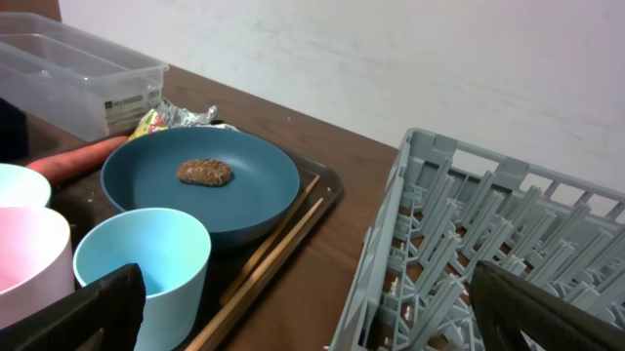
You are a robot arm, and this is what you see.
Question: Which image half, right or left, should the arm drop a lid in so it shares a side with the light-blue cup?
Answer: Left.

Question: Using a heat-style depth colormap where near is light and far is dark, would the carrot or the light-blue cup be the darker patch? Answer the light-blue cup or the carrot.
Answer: The carrot.

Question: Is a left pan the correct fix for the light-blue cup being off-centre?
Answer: Yes.

